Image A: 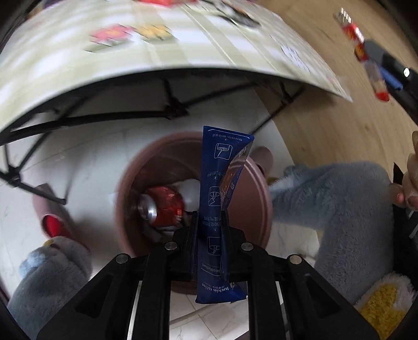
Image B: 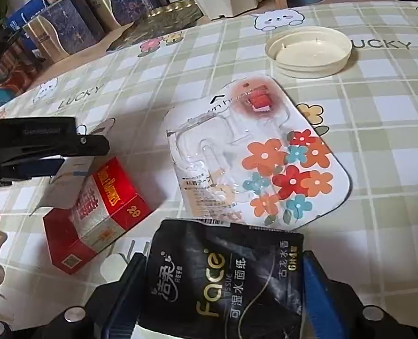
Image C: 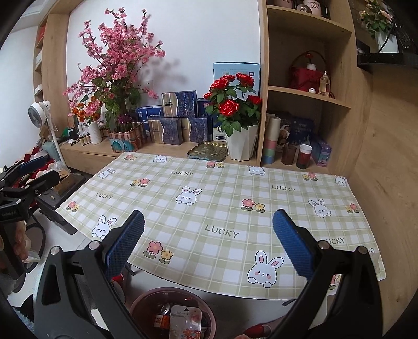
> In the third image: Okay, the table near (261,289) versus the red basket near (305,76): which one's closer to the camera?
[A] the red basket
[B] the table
B
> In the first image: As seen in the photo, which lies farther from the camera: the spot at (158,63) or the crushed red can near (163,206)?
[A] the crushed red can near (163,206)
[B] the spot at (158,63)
A
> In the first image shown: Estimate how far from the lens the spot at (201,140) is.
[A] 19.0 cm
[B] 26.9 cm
B
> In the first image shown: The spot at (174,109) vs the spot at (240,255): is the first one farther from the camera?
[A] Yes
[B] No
A
